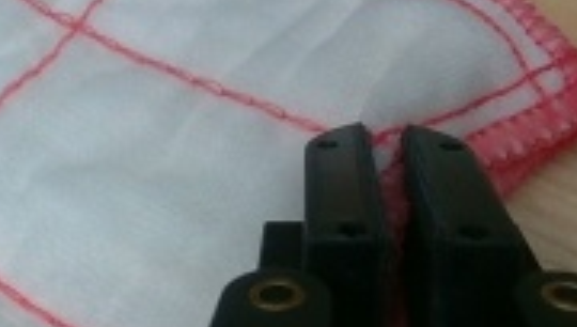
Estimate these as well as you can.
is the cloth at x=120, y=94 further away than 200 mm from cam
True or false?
False.

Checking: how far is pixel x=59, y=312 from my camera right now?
95 mm.

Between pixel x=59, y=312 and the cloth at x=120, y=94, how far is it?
37 mm.

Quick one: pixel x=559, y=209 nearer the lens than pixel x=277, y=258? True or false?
False.

